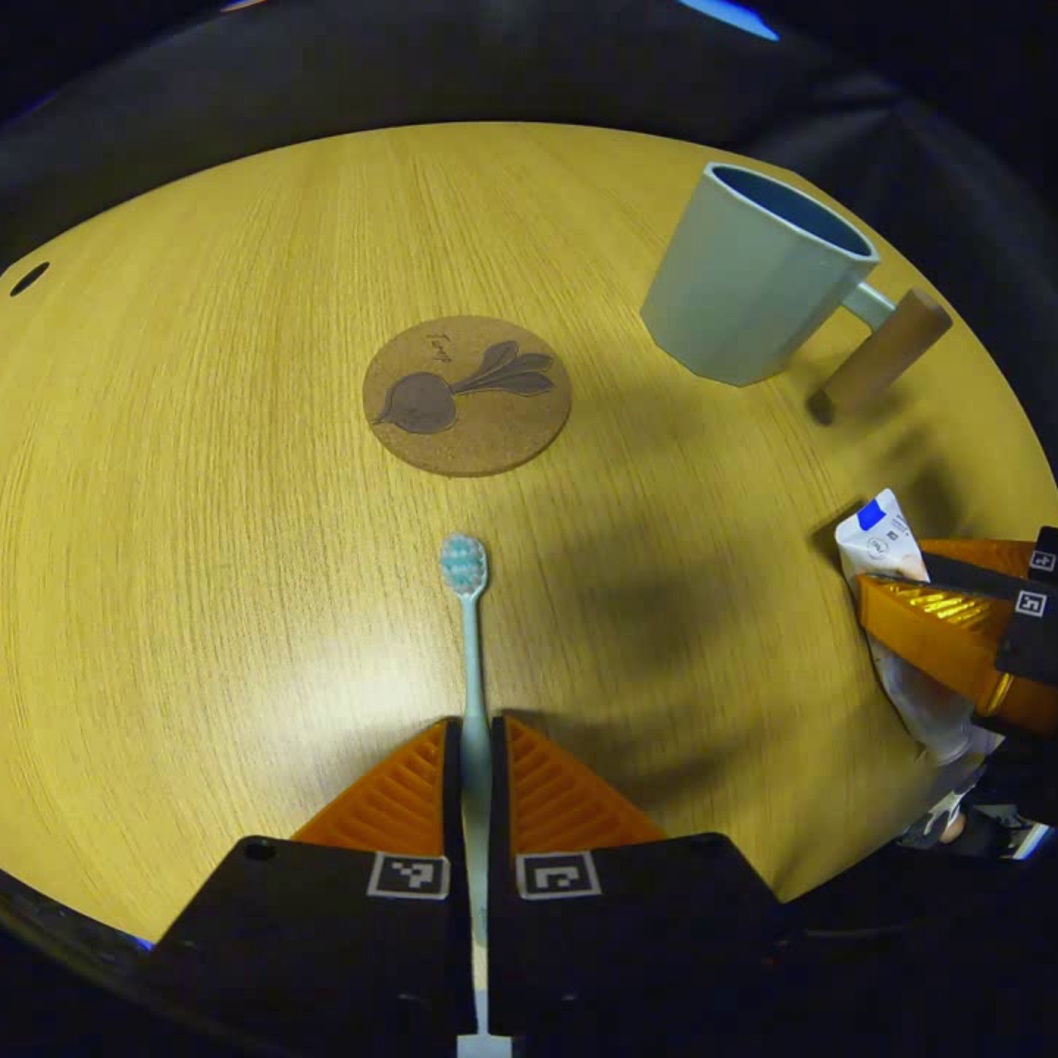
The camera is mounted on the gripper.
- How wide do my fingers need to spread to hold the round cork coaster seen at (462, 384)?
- About 77 mm across.
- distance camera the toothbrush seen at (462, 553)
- About 144 mm from the camera.
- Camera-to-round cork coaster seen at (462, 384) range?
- It's roughly 166 mm from the lens.
